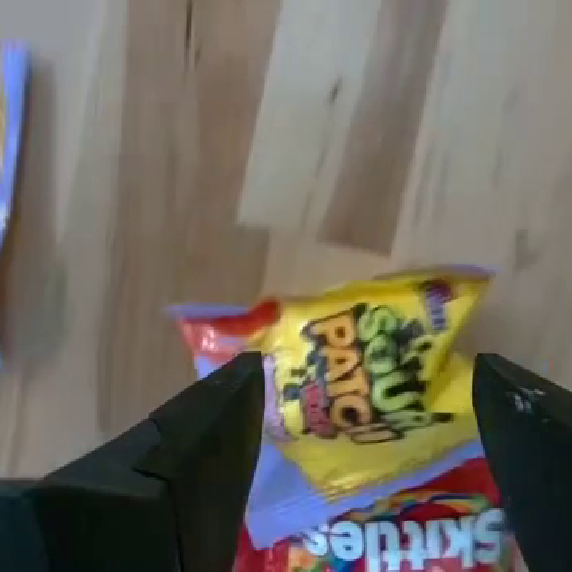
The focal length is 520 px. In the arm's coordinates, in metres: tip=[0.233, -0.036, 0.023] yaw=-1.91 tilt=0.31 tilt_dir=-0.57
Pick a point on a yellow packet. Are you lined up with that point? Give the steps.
Yellow packet: at (364, 374)
Spot straight below the gripper: (367, 369)
Gap right in the image ≈ -0.001 m
Gap up in the image ≈ 0.000 m
Image right, in the arm's axes = (cos(yaw), sin(yaw)) = (cos(-1.91), sin(-1.91)) = (-0.333, -0.943)
Image up, in the arm's axes = (-sin(yaw), cos(yaw)) = (0.943, -0.333)
Move = gap right * image right + gap up * image up = -0.001 * (-0.333, -0.943) + 0.000 * (0.943, -0.333) = (0.000, 0.001) m
Target = tip + move = (0.233, -0.036) + (0.000, 0.001) = (0.233, -0.035) m
Length of the move = sqrt(0.000^2 + 0.001^2) = 0.001 m
Lined up (within 0.02 m)? 0.001 < 0.02, so yes
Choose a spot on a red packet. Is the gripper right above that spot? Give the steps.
Red packet: at (412, 533)
Spot straight below the gripper: (367, 369)
Gap right in the image ≈ 0.013 m
Gap up in the image ≈ -0.046 m
Image right, in the arm's axes = (cos(yaw), sin(yaw)) = (cos(-1.91), sin(-1.91)) = (-0.333, -0.943)
Image up, in the arm's axes = (-sin(yaw), cos(yaw)) = (0.943, -0.333)
Move = gap right * image right + gap up * image up = 0.013 * (-0.333, -0.943) + (-0.046) * (0.943, -0.333) = (-0.048, 0.003) m
Target = tip + move = (0.233, -0.036) + (-0.048, 0.003) = (0.185, -0.033) m
Length of the move = sqrt((-0.048)^2 + 0.003^2) = 0.048 m
Lined up (within 0.02 m)? 0.048 >= 0.02, so no
